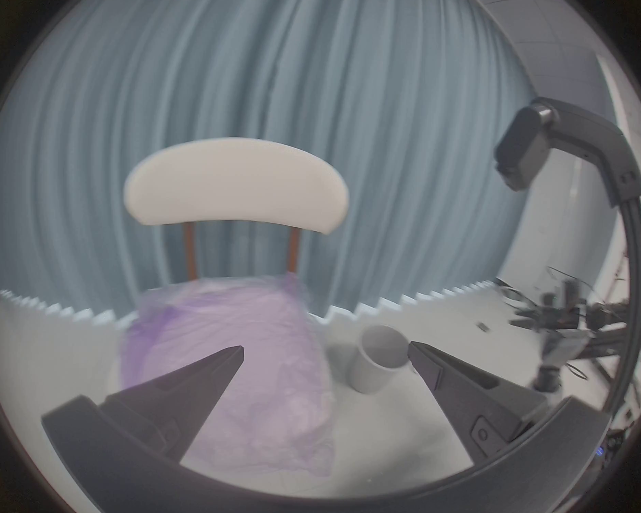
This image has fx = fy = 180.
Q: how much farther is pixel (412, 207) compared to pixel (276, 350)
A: around 20.9 in
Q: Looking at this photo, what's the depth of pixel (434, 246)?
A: around 42.3 in
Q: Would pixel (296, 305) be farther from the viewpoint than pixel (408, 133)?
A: no
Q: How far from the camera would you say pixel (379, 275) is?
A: around 39.3 in
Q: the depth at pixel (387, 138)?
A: around 26.4 in
